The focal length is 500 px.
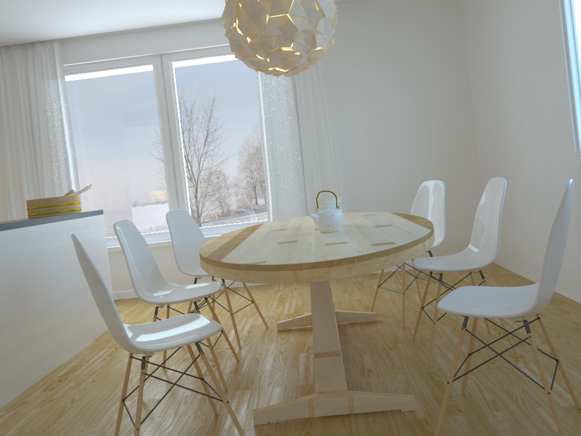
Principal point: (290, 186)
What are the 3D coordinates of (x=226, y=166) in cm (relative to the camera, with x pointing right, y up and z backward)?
(-67, 20, -520)

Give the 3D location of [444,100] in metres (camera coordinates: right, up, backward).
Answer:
(1.53, 0.86, -4.99)

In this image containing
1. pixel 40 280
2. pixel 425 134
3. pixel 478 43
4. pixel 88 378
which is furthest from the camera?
pixel 425 134

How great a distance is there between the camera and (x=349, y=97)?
5.04 metres

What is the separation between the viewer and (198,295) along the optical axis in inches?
105

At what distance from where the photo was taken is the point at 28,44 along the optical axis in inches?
202

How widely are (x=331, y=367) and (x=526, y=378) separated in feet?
2.98

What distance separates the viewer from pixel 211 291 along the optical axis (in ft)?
8.79

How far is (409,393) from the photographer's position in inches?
88.4

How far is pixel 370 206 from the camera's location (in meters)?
5.04

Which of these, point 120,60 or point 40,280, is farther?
point 120,60

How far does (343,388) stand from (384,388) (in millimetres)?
300

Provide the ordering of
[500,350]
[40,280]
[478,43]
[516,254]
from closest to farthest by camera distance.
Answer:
[500,350] → [40,280] → [516,254] → [478,43]

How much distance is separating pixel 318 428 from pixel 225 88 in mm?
3818

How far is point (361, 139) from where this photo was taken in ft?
16.5

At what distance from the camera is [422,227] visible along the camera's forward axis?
2.29 metres

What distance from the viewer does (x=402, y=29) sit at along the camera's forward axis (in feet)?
16.4

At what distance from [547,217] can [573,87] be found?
1.03 metres

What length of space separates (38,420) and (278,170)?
3.07 meters

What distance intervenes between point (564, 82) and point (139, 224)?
13.3ft

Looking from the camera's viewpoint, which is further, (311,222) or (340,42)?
(340,42)

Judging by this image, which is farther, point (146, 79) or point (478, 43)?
point (146, 79)

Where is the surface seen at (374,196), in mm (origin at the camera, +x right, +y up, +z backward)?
(840, -99, -5039)
